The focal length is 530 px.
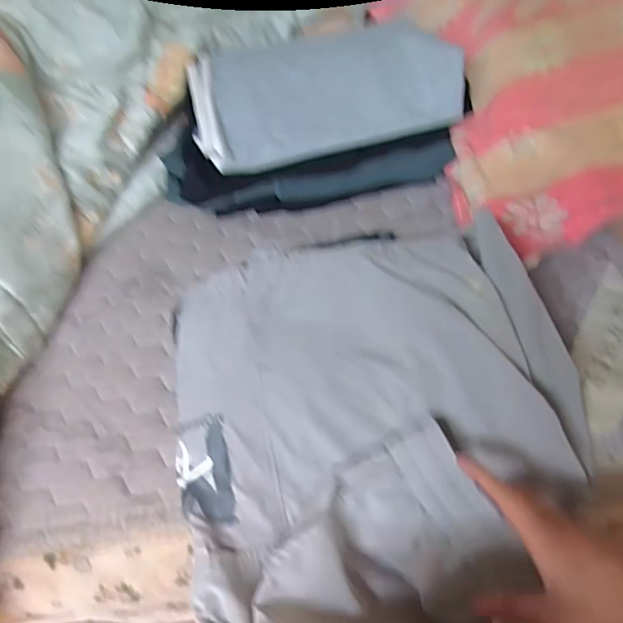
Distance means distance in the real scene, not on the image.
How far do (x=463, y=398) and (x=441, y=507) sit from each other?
0.090 meters

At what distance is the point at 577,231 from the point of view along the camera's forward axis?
56.8 centimetres

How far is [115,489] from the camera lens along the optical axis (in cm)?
46.8

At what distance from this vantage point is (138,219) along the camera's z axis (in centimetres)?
65.3

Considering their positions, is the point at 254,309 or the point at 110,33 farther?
the point at 110,33

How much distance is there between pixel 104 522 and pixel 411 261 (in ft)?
1.149

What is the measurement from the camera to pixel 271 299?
0.477 metres

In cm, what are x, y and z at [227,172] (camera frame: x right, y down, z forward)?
(-9.6, -15.9, 60.5)

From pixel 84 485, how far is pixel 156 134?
0.410 m

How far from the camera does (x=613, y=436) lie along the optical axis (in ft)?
1.504

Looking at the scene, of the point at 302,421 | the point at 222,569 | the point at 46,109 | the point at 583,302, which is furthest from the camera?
the point at 46,109

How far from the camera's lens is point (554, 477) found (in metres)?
0.430

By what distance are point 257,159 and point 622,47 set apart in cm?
47.7

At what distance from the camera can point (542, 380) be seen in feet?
1.449

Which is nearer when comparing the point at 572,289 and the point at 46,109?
the point at 572,289

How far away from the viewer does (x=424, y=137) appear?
642 millimetres

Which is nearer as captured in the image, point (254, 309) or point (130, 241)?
point (254, 309)

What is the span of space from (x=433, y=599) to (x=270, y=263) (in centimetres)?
31.4

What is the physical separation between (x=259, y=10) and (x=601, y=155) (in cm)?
48.8

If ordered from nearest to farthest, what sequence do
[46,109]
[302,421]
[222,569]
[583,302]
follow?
[222,569] < [302,421] < [583,302] < [46,109]

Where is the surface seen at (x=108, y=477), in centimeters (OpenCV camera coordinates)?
(-18.2, 14.9, 47.4)

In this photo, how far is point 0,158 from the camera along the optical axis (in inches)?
21.79

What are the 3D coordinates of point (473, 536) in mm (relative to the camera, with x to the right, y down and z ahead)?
(126, 175, 413)
